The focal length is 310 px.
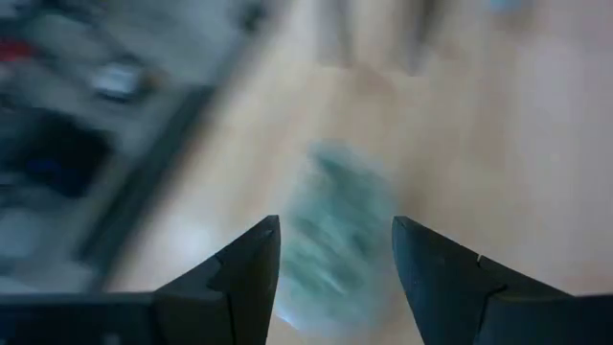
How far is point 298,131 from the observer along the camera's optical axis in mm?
367

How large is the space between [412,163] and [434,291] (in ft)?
0.72

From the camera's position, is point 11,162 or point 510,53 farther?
point 11,162

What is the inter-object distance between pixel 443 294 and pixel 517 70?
0.967ft

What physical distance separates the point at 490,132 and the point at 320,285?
0.19m

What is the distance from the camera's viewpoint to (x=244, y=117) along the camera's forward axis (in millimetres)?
424

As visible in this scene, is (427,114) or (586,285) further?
(427,114)

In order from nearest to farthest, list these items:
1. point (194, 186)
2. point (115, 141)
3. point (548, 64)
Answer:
point (548, 64) < point (194, 186) < point (115, 141)

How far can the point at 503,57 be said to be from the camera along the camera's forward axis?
0.30 metres

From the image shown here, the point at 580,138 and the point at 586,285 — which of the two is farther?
the point at 580,138

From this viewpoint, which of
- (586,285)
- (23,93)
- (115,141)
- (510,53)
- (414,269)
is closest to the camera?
(414,269)

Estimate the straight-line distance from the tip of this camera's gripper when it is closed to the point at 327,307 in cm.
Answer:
12.9

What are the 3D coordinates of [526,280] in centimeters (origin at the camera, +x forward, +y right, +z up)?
(6.3, 4.4, -2.1)

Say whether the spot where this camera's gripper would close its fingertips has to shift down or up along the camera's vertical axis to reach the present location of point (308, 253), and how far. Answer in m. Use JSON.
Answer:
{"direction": "down", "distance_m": 0.041}

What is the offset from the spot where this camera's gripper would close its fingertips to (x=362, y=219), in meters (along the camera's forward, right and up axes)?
(0.129, 0.031, -0.015)

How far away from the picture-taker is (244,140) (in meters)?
0.40

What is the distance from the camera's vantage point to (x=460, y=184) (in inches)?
10.07

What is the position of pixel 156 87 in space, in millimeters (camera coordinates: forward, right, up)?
(1977, -979, 562)

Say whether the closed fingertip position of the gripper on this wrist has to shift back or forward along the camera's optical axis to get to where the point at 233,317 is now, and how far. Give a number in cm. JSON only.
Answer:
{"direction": "back", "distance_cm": 5.0}

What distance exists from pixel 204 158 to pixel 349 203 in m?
0.24

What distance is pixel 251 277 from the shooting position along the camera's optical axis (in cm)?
7.0

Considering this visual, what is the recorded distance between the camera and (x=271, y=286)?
0.09 metres

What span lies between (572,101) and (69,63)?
2.94 meters

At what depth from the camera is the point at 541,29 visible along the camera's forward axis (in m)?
0.30

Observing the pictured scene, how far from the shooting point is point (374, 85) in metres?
0.35

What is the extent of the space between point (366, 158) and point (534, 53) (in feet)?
0.60

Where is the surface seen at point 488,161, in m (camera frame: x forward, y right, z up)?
(0.255, 0.149, 0.011)
